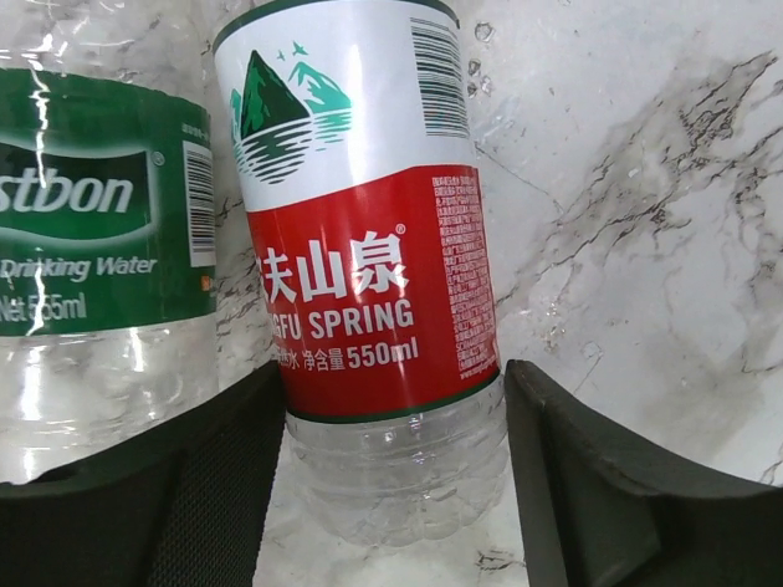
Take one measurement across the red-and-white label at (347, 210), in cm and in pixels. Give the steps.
Actual span ≈ 5.5 cm
Edge pixels: (250, 224), (480, 192)
Apparent span = √((480 − 250)² + (224 − 192)²) = 232 px
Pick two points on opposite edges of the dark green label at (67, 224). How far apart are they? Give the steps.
Actual span ≈ 5.4 cm
Edge pixels: (62, 75), (72, 333)
Apparent span = √((72 − 62)² + (333 − 75)²) = 258 px
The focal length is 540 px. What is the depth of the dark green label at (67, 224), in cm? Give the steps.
Depth = focal length × actual span ÷ apparent span = 540 × 5.4 ÷ 258 = 11.3 cm
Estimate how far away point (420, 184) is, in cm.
11.7
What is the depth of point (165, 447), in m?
0.086
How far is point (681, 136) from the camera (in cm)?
18.4
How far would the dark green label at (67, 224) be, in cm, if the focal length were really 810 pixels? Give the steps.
Depth = focal length × actual span ÷ apparent span = 810 × 5.4 ÷ 258 = 17.0 cm
